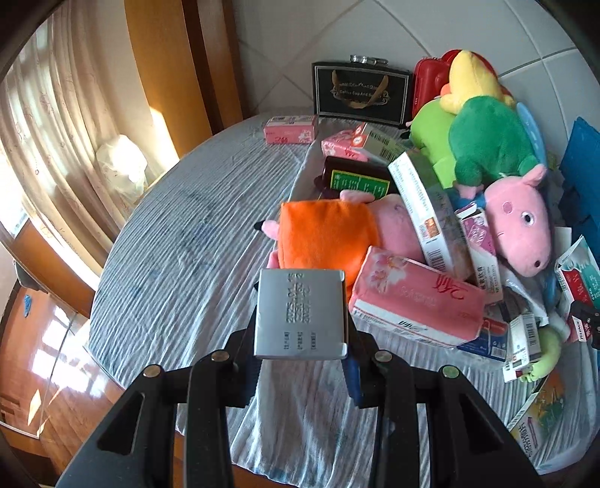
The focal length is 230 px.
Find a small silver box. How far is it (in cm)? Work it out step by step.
Position in the image: (300, 314)
Endpoints: (256, 313), (346, 315)
Size in pixels = sqrt((346 - 256)^2 + (315 - 313)^2) = 90 px
True size ≈ 3.6 cm
Distance = focal length * true size / size in pixels = 230 * 3.6 / 90 = 9.2 cm
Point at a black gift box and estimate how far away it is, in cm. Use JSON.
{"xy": [362, 92], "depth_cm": 49.7}
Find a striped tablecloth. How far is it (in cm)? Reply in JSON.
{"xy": [180, 255], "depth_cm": 31.5}
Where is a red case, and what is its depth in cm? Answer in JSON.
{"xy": [429, 85], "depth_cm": 38.0}
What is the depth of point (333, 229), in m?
0.215
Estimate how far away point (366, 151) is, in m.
0.294
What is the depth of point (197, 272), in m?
0.294
